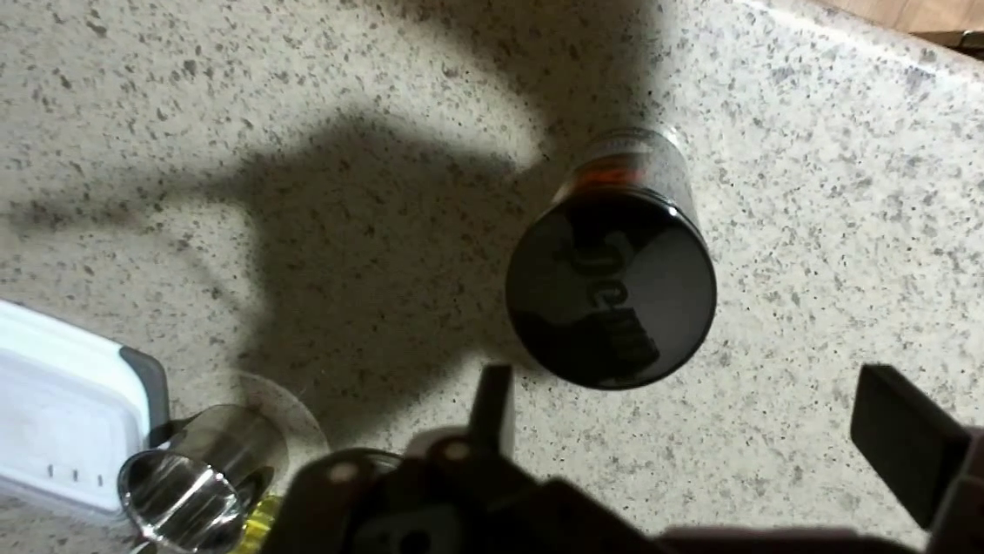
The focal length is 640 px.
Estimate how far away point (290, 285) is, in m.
0.492
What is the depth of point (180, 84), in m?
0.440
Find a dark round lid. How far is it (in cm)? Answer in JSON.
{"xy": [612, 292], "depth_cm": 23.0}
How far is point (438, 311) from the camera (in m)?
0.484
